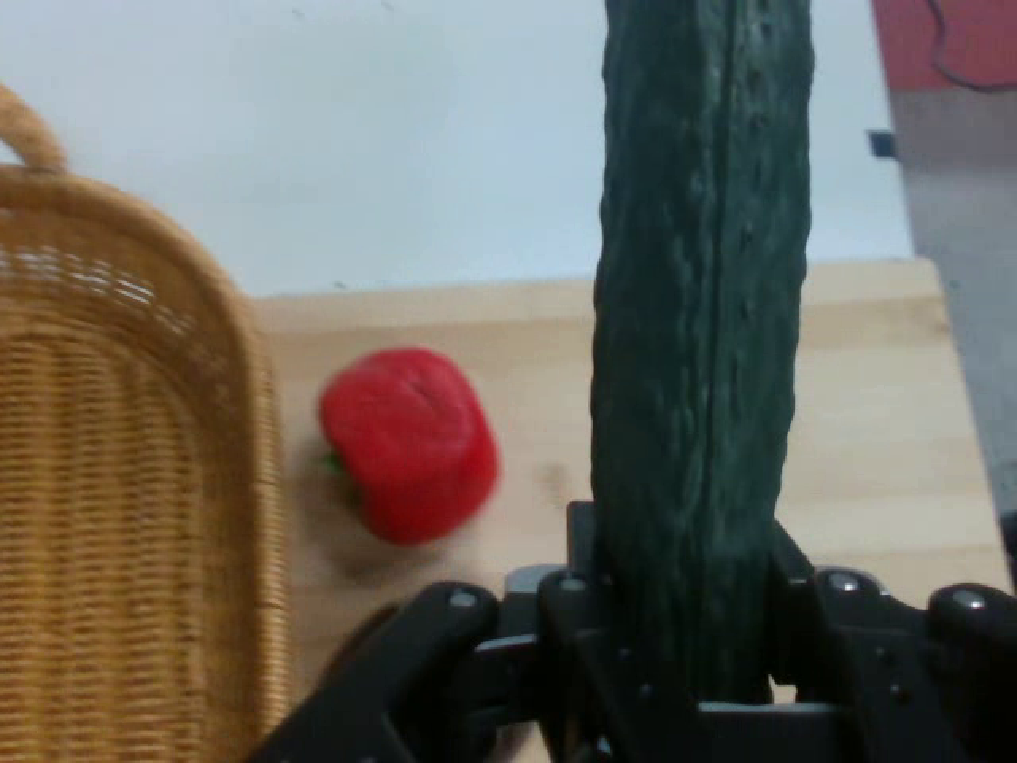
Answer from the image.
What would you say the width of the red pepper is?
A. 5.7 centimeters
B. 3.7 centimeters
A. 5.7 centimeters
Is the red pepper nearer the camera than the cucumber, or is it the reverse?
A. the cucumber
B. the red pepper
A. the cucumber
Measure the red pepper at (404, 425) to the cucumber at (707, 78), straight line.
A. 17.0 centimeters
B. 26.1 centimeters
B. 26.1 centimeters
